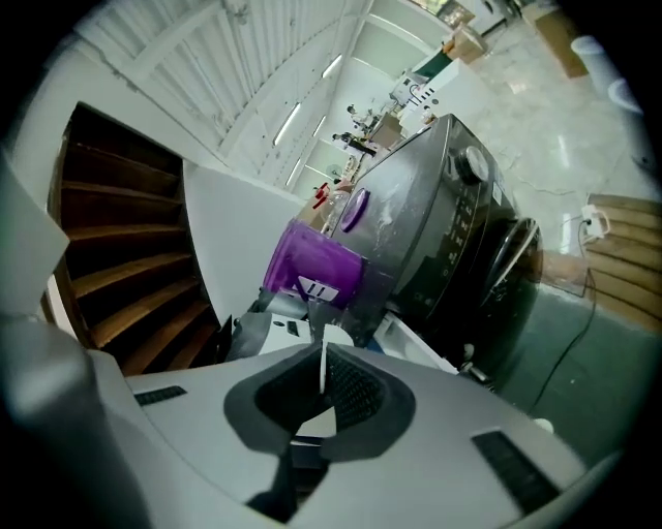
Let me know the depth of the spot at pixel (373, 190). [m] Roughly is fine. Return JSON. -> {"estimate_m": 0.42}
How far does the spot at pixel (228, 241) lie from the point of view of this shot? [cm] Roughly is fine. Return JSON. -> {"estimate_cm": 142}
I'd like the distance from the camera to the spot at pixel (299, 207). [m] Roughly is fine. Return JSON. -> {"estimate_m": 1.55}
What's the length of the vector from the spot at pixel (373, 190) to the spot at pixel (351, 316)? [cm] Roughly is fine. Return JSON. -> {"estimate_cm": 36}
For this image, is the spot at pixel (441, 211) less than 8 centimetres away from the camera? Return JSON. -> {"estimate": false}
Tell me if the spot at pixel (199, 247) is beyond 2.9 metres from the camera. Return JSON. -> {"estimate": false}
